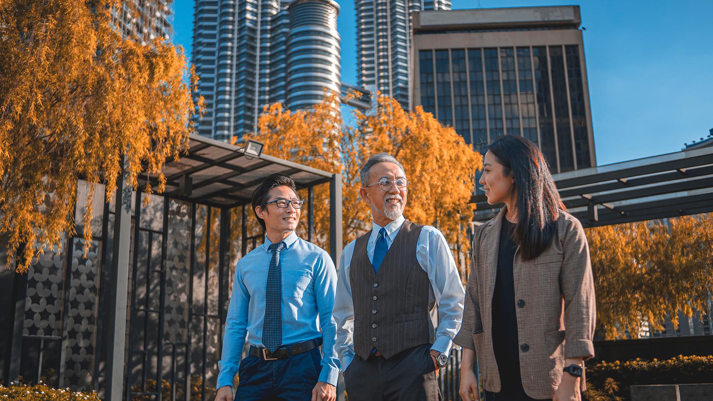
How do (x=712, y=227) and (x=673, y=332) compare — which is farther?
(x=673, y=332)

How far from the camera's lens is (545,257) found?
7.80 ft

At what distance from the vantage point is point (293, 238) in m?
3.51

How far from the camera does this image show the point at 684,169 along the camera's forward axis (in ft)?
40.5

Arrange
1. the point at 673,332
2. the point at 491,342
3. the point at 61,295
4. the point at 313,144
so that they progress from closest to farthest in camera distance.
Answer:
the point at 491,342, the point at 61,295, the point at 313,144, the point at 673,332

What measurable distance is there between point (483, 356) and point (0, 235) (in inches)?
251

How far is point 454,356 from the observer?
10.9 meters

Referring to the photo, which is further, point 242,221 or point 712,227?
point 712,227

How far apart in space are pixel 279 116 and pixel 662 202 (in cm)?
897

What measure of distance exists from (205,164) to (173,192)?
1496mm

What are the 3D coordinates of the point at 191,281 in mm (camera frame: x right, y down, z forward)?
(-2649, 1299, 10047)

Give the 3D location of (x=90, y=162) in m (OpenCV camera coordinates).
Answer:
(-2.84, -0.41, 6.67)

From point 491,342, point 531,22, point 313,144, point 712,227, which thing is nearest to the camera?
point 491,342

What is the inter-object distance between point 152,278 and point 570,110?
74.1 meters

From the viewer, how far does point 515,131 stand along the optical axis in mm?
78125

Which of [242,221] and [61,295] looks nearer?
[61,295]

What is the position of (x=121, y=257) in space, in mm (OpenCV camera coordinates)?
(-2612, 639, 6957)

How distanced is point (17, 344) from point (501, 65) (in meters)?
76.3

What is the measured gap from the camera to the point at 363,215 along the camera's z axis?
13758 mm

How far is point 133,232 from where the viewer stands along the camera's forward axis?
975cm

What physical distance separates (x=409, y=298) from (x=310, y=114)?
12892mm

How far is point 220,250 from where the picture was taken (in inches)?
429

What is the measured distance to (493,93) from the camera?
78.5 metres
